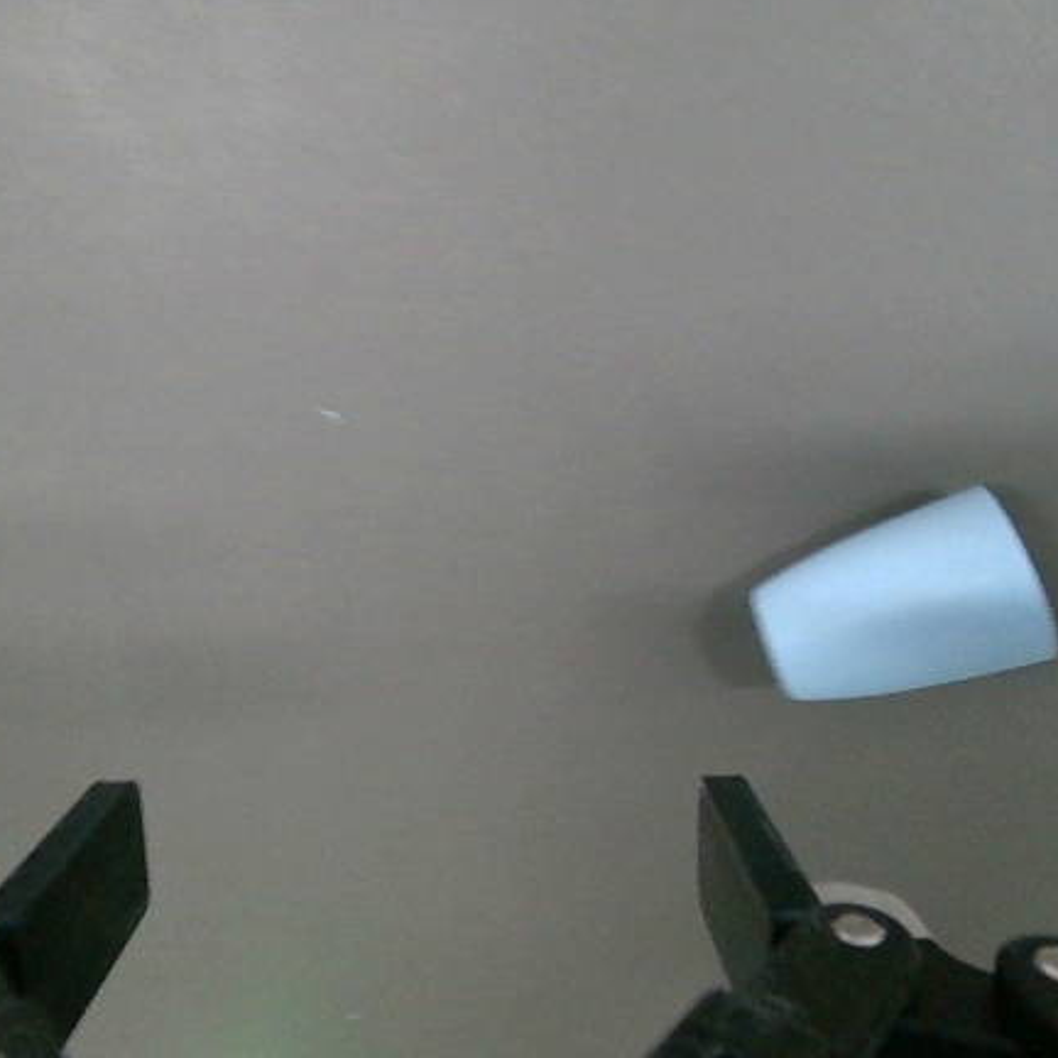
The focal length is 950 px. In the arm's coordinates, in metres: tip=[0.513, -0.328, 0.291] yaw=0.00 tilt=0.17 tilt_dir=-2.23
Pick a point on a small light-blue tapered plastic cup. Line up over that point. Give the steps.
Small light-blue tapered plastic cup: at (926, 598)
Going straight down, the gripper lands at: (531, 470)
Offset right in the image ≈ 0.165 m
Offset up in the image ≈ -0.039 m
Image right, in the arm's axes = (cos(yaw), sin(yaw)) = (cos(0.00), sin(0.00)) = (1.000, 0.000)
Image up, in the arm's axes = (-sin(yaw), cos(yaw)) = (0.000, 1.000)
Move = offset right · image right + offset up · image up = 0.165 · (1.000, 0.000) + (-0.039) · (0.000, 1.000) = (0.165, -0.039) m
Target = tip + move = (0.513, -0.328) + (0.165, -0.039) = (0.678, -0.367) m
Distance to move = √(0.165² + (-0.039)²) = 0.170 m
Lined up before moving (within 0.02 m)? 0.170 ≥ 0.02, so no
